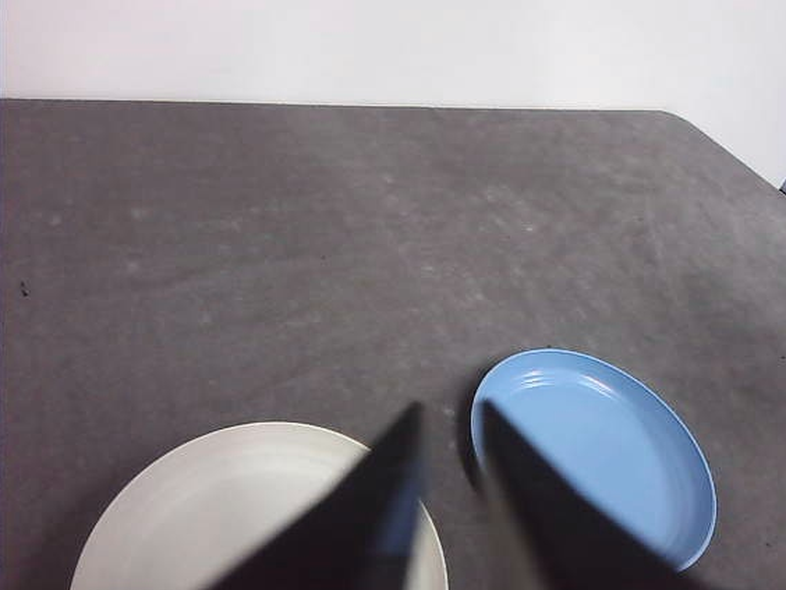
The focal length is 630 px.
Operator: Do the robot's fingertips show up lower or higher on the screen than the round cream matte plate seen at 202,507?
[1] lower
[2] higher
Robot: [2] higher
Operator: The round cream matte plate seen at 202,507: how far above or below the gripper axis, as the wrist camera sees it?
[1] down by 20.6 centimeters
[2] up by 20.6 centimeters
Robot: [1] down by 20.6 centimeters
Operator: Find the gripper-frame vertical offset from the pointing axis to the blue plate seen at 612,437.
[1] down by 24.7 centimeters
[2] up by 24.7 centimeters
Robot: [1] down by 24.7 centimeters
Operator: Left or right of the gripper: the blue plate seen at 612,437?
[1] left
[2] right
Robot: [2] right
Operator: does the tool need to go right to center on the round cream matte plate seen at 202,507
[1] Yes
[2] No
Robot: [2] No
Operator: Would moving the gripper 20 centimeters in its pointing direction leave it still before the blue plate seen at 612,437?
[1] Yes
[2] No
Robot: [1] Yes
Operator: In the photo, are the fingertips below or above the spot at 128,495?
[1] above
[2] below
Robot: [1] above
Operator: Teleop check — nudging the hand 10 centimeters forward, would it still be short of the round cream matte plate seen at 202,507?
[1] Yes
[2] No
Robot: [1] Yes
